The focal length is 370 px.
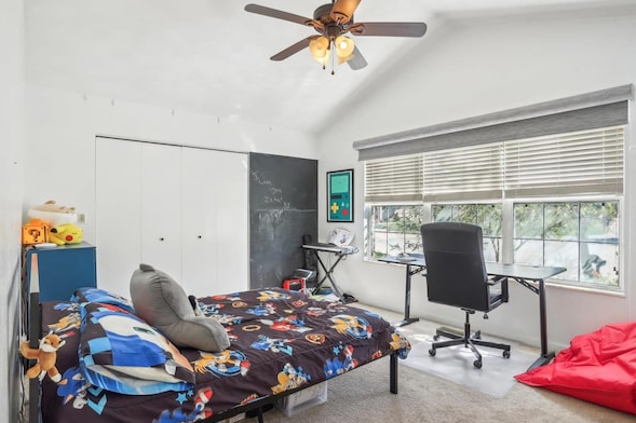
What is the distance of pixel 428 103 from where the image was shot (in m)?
4.24

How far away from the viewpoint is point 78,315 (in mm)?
1907

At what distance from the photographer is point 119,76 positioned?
3558mm

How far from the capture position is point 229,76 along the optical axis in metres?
3.97

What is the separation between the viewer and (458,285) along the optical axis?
2.99 m

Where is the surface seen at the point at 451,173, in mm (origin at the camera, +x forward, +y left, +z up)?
(4082, -1489, 425)

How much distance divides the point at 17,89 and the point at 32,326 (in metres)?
1.74

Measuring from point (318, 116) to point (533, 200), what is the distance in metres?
2.93

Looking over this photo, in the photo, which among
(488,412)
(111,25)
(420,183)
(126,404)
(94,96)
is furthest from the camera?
(420,183)

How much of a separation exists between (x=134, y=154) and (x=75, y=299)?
2.12m

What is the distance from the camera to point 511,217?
3651mm

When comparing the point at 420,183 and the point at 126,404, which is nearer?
the point at 126,404

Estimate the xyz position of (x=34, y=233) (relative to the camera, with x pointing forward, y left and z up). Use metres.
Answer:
(2.95, 2.29, -0.18)

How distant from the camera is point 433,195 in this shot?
4.25 m

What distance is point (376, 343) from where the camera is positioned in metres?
2.36

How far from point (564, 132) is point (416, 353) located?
233 centimetres

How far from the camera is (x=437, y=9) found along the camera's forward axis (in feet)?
11.7

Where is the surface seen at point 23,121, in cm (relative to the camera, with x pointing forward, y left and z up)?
(299, 241, 74)

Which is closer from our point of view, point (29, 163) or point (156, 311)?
point (156, 311)

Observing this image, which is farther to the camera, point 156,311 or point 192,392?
point 156,311

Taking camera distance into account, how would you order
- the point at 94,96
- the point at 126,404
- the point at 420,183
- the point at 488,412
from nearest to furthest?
the point at 126,404, the point at 488,412, the point at 94,96, the point at 420,183

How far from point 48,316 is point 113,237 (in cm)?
203

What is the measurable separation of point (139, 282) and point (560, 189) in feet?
11.3
